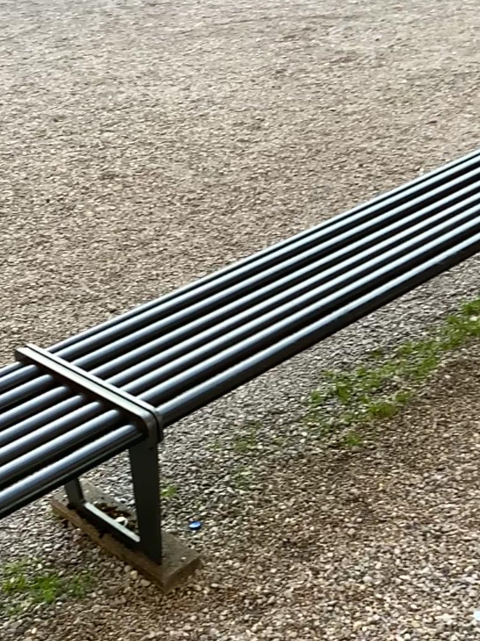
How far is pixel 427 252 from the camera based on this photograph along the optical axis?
2760 millimetres

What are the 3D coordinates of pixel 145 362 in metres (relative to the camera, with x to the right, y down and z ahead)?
(-0.23, 0.10, 2.30)

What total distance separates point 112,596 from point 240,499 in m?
0.45

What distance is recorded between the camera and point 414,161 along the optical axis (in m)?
4.95

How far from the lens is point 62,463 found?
1976mm

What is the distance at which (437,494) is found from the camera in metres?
2.49

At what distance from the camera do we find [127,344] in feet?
7.90

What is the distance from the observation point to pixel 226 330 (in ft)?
7.91

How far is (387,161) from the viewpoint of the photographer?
4.96 metres

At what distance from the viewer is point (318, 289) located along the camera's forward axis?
257 cm

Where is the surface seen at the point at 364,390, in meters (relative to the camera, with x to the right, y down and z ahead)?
(0.39, 0.22, 2.97)

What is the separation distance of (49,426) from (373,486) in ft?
3.03

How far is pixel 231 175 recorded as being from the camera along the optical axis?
16.3 ft

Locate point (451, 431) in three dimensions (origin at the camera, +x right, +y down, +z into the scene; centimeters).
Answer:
(61, 32, 275)
